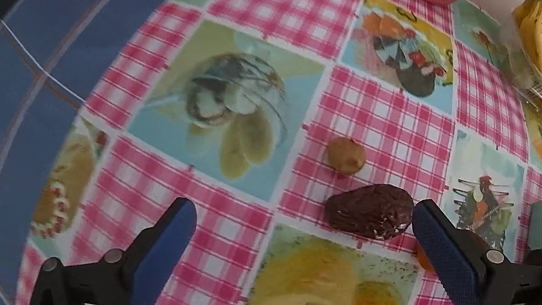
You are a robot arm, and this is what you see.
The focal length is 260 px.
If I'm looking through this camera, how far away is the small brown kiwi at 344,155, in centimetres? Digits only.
16.6
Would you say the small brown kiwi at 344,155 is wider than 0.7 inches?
Yes.
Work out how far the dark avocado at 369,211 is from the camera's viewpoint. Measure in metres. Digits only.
0.146
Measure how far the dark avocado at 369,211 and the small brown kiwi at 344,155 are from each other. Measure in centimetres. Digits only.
3.9
